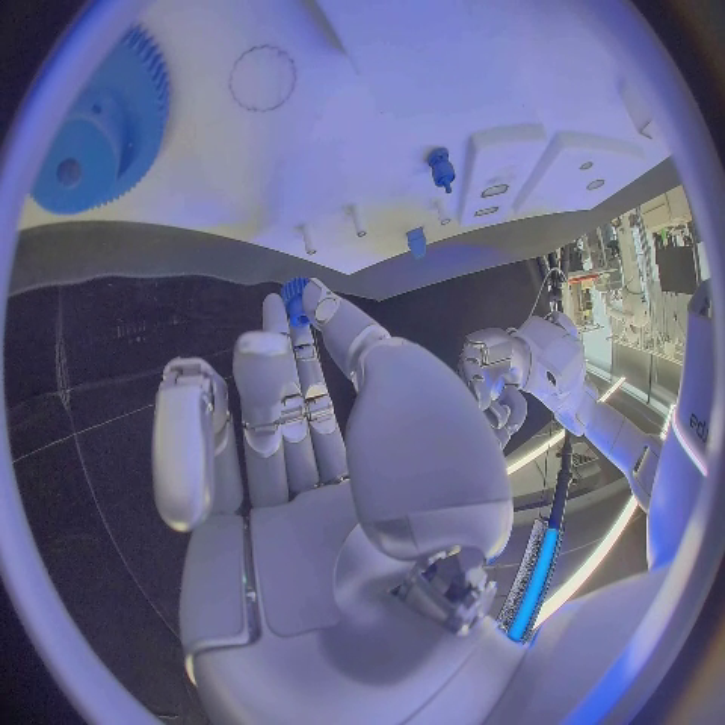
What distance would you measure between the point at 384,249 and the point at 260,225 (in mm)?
169

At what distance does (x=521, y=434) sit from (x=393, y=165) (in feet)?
5.367

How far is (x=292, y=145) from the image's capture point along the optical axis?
0.249 ft

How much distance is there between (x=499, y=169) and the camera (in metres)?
0.099

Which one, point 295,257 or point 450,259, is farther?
point 450,259

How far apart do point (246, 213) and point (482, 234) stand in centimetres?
31.2

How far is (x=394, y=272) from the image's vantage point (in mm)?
388

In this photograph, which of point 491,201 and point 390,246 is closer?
point 491,201

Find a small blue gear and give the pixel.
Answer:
(295,295)

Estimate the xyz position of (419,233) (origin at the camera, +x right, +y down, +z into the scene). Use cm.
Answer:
(7.2, -11.6, 20.4)

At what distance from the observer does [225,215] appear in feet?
0.343

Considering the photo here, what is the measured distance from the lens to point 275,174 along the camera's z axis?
9.0 centimetres

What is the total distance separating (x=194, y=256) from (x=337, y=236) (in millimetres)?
134

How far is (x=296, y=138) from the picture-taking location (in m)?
0.072

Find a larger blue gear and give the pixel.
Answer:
[100,124]

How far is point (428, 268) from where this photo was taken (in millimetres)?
410

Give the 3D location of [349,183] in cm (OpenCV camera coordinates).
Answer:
(-0.4, -9.7, 11.7)

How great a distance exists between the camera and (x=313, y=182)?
106 mm

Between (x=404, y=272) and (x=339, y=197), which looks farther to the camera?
(x=404, y=272)
